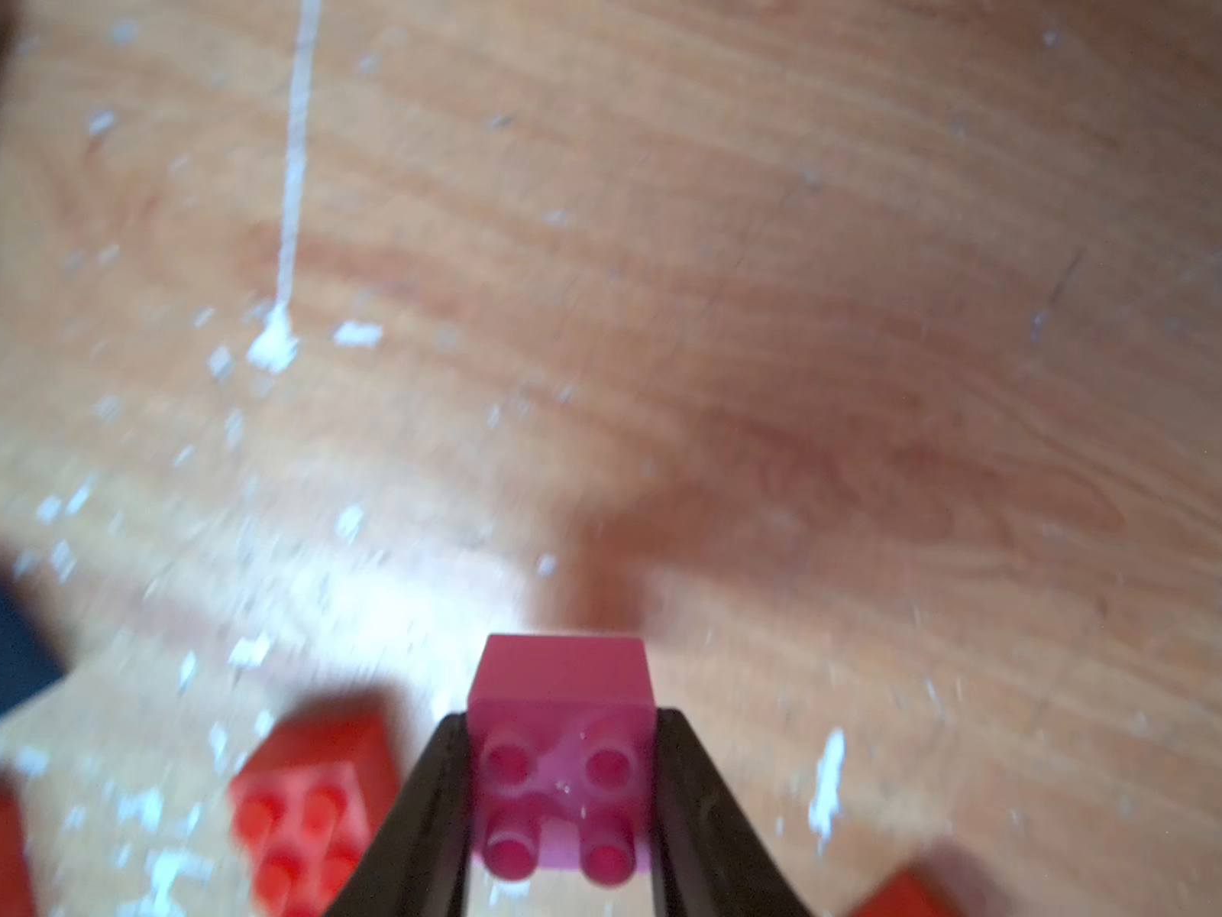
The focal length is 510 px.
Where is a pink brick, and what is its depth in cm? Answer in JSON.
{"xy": [560, 704], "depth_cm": 7.8}
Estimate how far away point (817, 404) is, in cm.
11.8
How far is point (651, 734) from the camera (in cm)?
7.8
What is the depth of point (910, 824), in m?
0.134
